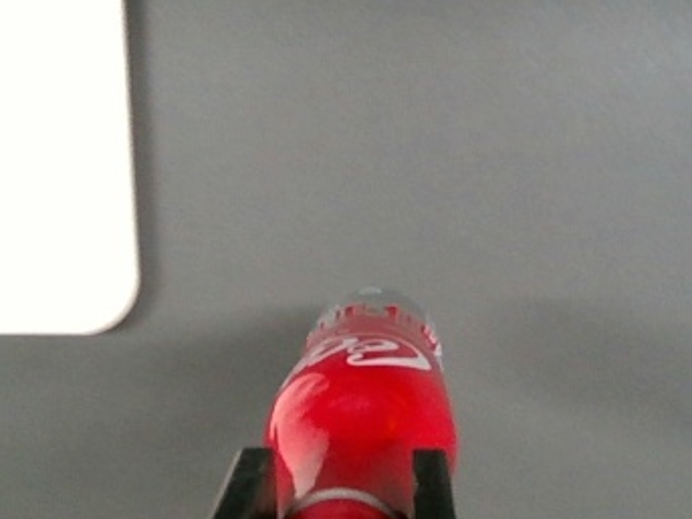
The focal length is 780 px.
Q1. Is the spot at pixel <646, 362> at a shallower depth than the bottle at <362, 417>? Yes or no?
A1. no

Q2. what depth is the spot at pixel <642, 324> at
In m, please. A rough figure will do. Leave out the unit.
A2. 0.41

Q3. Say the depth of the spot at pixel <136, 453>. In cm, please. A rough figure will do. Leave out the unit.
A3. 45

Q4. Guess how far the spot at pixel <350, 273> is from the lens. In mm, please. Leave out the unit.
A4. 428

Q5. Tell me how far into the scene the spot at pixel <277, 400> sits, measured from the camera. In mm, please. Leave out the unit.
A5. 201

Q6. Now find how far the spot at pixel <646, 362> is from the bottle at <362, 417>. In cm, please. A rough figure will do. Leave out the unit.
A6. 29

